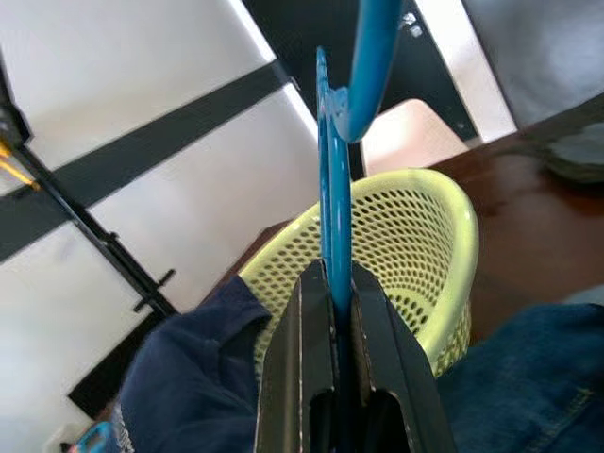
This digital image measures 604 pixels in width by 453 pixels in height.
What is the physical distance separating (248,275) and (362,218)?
0.147 m

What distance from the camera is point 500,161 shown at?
527 millimetres

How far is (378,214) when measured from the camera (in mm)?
414

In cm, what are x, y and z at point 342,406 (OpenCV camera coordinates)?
(0.7, 3.4, 7.0)

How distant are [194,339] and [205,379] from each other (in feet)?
0.178

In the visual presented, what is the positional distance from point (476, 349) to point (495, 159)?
0.403 meters

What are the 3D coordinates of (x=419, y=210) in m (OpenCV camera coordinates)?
(0.110, -0.010, 0.361)

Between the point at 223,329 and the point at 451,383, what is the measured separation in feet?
0.785

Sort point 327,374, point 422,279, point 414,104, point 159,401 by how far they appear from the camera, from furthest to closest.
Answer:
1. point 414,104
2. point 422,279
3. point 159,401
4. point 327,374

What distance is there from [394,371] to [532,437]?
0.155 metres

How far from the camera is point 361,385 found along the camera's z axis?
2.62 inches

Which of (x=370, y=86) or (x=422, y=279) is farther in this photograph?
(x=422, y=279)

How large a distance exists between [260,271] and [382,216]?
0.510ft

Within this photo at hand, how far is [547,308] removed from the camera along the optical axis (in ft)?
0.743

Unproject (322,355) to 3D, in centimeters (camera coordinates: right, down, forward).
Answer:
(0.4, 2.4, 7.0)

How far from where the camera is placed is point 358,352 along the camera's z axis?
0.239 ft

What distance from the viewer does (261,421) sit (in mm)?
67

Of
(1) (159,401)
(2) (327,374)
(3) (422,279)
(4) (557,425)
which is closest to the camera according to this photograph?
(2) (327,374)

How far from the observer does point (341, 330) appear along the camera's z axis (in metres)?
0.083

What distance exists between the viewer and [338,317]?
0.083m

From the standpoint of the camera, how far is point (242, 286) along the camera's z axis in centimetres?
43.8

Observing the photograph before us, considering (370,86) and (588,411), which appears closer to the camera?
(370,86)
